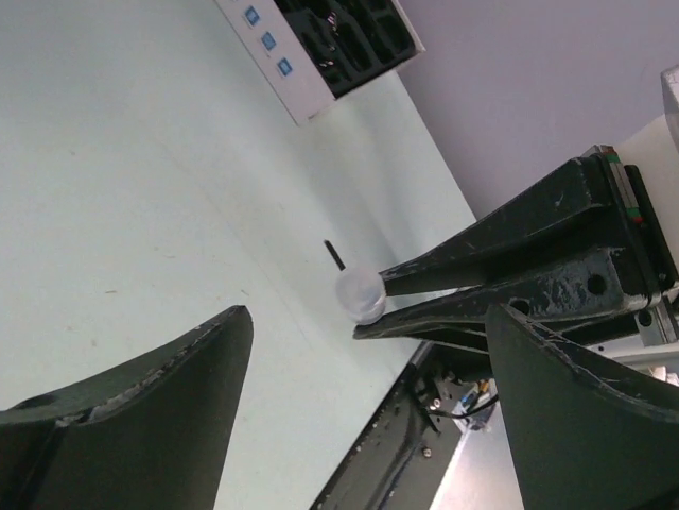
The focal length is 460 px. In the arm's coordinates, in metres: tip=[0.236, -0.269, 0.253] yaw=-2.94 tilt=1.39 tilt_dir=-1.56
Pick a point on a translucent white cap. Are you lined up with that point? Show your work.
Translucent white cap: pixel (360, 291)
Where the gripper would land if it went straight down: (110, 395)
Error right in the picture: about 0.036 m
Error up in the picture: about 0.028 m
Picture right, in the arm's axes = (cos(yaw), sin(yaw)) = (cos(-2.94), sin(-2.94)) = (-0.980, -0.200)
Picture up, in the arm's axes = (-sin(yaw), cos(yaw)) = (0.200, -0.980)
Move = error right * picture right + error up * picture up = 0.036 * (-0.980, -0.200) + 0.028 * (0.200, -0.980) = (-0.030, -0.035) m
Goal = tip + move = (0.236, -0.269) + (-0.030, -0.035) = (0.206, -0.304) m
Distance to move = sqrt((-0.030)^2 + (-0.035)^2) = 0.046 m
Lined up (within 0.02 m)? 0.046 >= 0.02, so no
